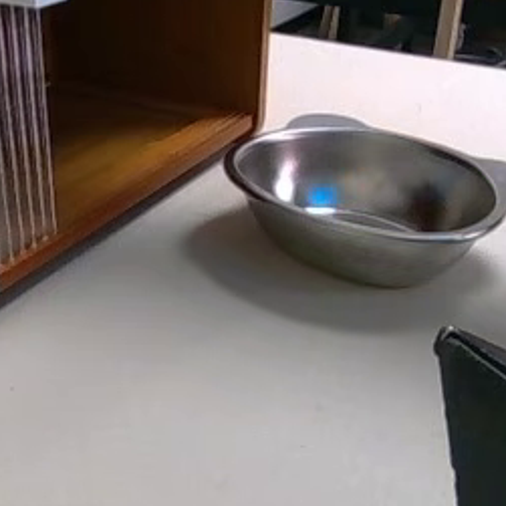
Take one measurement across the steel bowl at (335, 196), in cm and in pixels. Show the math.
Actual span ~ 12.4 cm
Edges: (226, 168), (483, 235)
Apparent span = sqrt((483 - 226)**2 + (235 - 168)**2) = 266 px
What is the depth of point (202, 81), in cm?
51.1
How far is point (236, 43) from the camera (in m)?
0.487
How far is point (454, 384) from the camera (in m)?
0.106
